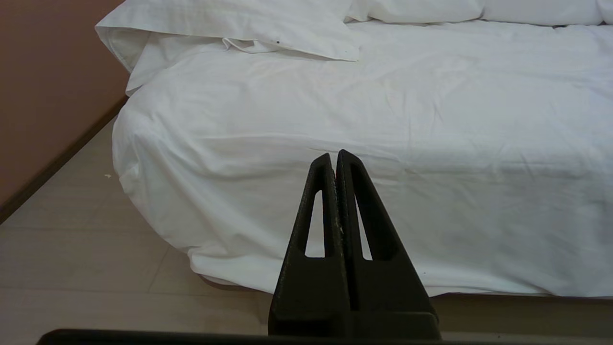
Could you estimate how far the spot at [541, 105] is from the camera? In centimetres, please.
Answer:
40.7 cm from the camera.
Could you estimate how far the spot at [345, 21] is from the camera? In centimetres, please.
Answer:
70.4 cm from the camera.
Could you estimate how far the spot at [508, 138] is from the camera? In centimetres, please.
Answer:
37.8 cm from the camera.
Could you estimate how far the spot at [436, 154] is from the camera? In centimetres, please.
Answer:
37.9 cm from the camera.
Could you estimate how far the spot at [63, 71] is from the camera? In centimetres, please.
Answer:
119.0 cm from the camera.
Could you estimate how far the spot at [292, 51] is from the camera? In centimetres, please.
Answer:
53.8 cm from the camera.
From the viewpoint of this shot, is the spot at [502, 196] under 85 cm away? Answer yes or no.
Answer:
Yes.
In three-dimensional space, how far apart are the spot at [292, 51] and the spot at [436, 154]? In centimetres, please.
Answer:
My estimate is 30.6 cm.
